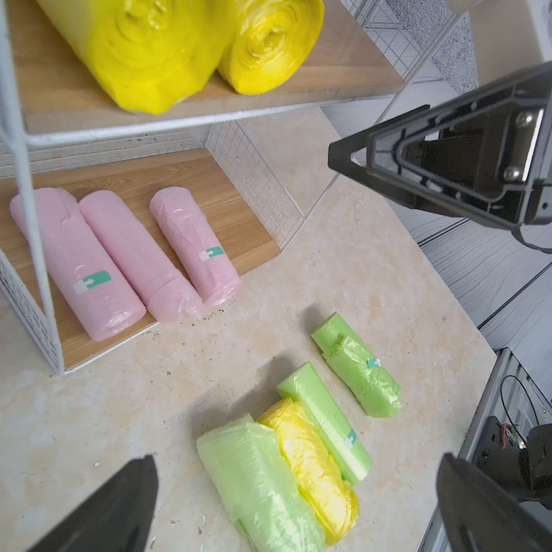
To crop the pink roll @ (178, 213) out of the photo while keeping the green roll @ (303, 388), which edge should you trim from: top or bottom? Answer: top
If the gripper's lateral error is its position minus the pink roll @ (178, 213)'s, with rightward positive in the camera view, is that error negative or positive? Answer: positive
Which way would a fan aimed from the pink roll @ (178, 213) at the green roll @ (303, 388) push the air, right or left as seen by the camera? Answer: right
